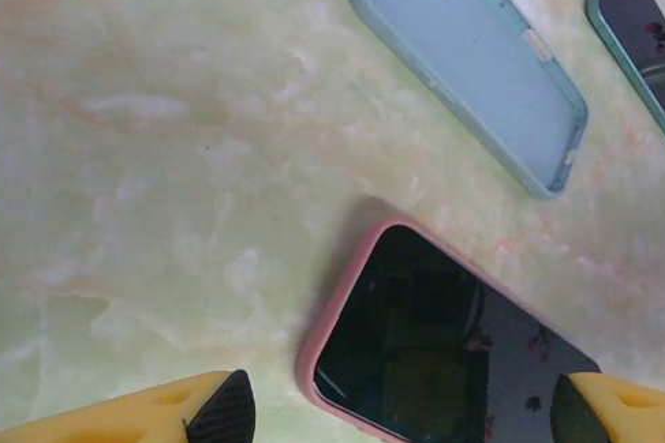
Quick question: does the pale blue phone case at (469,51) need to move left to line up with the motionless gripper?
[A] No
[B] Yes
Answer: B
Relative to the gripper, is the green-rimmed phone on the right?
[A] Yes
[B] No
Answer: A
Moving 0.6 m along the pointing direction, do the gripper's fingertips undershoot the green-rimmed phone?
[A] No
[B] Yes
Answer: A
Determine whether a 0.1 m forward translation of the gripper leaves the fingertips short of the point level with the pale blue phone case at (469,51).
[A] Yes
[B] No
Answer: A
